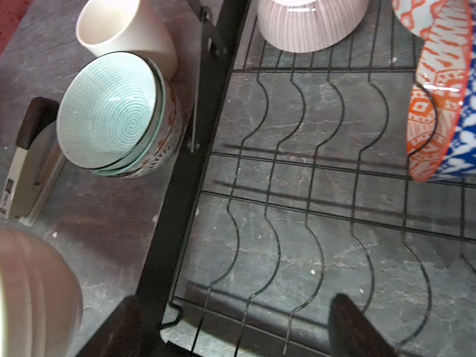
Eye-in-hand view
Q1. Closer to the gripper's fingertips: the rack at (172, 214) or the striped bowl at (313, 3)?
(a) the striped bowl
(b) the rack
A1. b

Q2. which is farther from the gripper fingertips, the green bowl at (106, 112) or the stapler?
(a) the stapler
(b) the green bowl
A2. a

